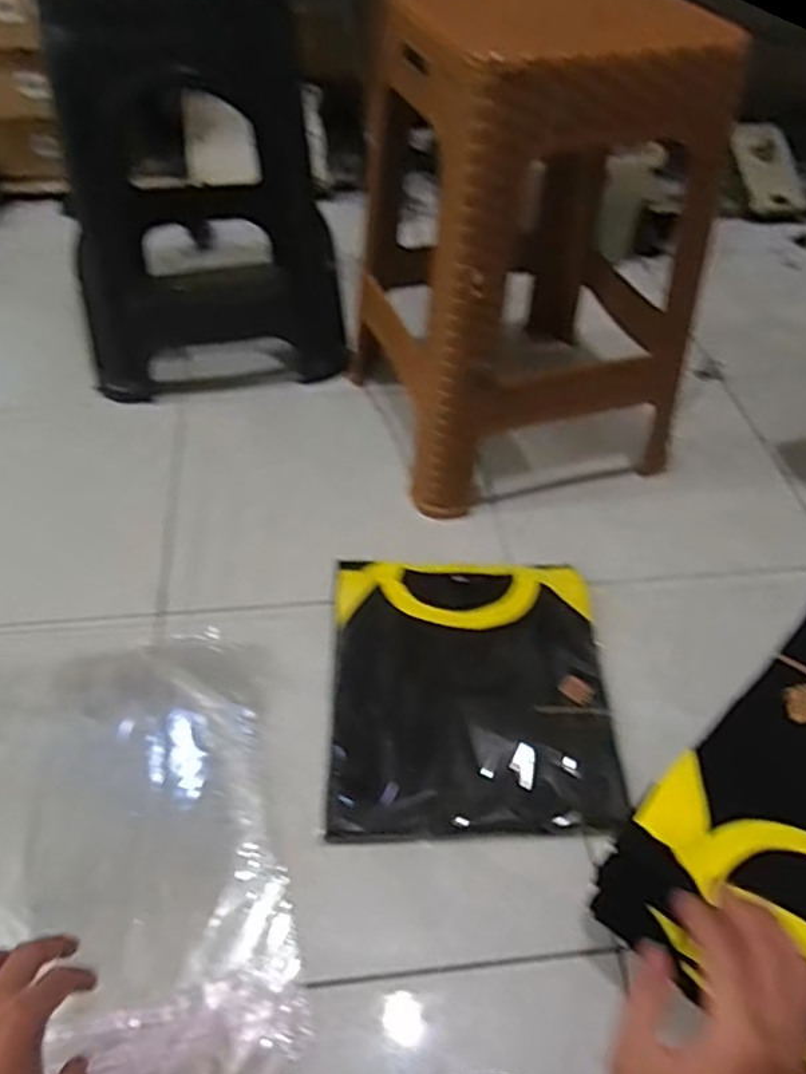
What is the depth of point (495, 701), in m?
0.774
